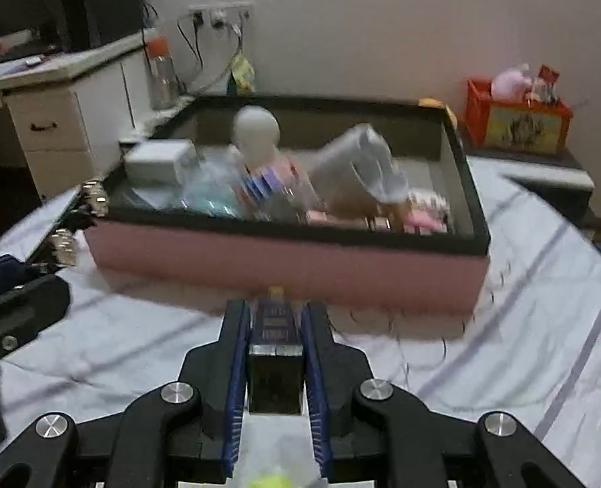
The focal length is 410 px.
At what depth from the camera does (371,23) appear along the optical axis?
118.8 cm

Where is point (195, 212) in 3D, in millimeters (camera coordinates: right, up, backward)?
(-65, 19, -250)

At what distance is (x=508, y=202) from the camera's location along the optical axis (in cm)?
34.9

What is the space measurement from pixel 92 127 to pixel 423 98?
1.070 meters

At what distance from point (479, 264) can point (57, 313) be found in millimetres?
218

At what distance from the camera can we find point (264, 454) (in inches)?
7.24

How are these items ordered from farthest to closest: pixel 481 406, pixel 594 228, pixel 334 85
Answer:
pixel 334 85 → pixel 594 228 → pixel 481 406

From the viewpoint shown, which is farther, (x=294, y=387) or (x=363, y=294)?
(x=363, y=294)

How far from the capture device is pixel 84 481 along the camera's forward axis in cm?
6.4

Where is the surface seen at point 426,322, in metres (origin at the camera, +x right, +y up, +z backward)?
(0.079, -0.050, -0.248)

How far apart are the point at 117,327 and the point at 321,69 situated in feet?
4.149

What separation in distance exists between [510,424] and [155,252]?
0.249 meters

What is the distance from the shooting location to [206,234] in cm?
25.4

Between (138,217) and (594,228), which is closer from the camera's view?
(138,217)

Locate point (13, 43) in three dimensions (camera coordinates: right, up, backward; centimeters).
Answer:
(-128.0, 88.1, -134.7)

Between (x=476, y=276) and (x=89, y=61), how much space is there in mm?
1138

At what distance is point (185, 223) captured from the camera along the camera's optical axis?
253mm

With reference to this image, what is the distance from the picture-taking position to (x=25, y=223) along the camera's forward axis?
33.9 cm

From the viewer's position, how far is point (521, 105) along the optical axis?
1.048 metres

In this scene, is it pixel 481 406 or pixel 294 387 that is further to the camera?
pixel 481 406

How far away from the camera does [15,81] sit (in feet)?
3.022

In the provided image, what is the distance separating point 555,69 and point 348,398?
59.30 inches

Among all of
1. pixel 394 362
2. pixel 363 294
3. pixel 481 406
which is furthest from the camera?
pixel 363 294
